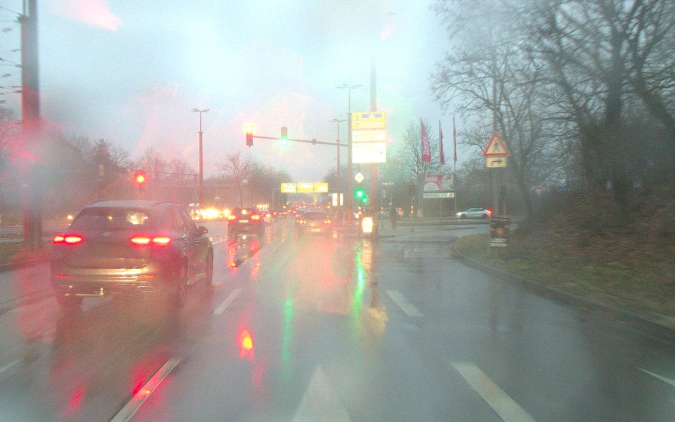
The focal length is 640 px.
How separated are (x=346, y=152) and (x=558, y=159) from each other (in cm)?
1730

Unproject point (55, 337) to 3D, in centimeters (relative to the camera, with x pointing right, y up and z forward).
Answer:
(-372, -159, 834)

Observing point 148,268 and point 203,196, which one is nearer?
point 148,268

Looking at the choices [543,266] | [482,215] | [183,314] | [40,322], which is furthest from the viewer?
[482,215]

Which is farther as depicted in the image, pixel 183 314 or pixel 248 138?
pixel 248 138

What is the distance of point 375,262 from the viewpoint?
3620cm

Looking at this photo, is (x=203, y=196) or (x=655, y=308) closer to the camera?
(x=655, y=308)

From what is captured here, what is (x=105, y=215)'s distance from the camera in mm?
8492

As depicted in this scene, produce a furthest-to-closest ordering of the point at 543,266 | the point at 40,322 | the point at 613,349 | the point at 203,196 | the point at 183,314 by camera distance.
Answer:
the point at 203,196 → the point at 543,266 → the point at 183,314 → the point at 40,322 → the point at 613,349

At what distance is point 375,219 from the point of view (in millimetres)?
36270

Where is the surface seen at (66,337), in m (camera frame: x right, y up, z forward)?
(-3.59, -1.59, 8.37)

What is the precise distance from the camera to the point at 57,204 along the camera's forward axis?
8.36 meters

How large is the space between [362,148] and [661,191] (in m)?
19.5

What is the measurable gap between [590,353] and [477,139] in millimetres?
13449

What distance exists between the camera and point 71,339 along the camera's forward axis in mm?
8335

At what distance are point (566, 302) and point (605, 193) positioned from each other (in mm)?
12425

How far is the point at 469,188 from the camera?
785 inches

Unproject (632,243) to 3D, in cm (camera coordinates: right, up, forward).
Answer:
(759, -81, 1649)

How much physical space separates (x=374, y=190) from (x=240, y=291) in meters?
26.5

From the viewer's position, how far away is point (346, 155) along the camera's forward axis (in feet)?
125

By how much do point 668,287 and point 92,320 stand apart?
9847 millimetres

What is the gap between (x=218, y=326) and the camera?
334 inches

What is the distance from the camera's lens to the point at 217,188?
71.3 meters
